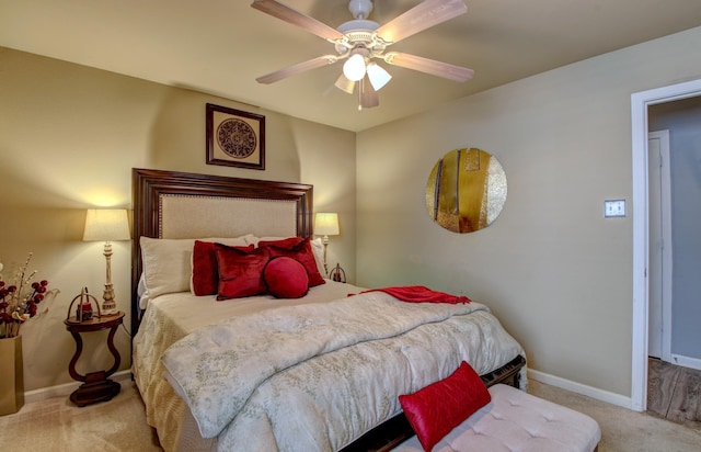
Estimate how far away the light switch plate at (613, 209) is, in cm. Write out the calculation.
Edge pixels: (603, 208), (625, 208)
Actual size: about 15.9 cm
Apparent size = 625 - 603 = 22 px
Focal length: about 330 px
Depth = focal length * actual size / apparent size = 330 * 15.9 / 22 = 238.5 cm
